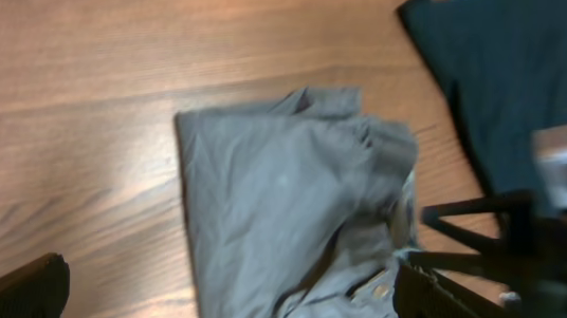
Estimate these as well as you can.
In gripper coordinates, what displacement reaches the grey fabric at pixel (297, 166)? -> 7.0 cm right, then 10.9 cm down, then 26.3 cm forward
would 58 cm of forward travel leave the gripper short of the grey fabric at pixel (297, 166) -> No
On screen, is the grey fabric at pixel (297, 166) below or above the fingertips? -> Above
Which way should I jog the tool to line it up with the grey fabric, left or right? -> Right
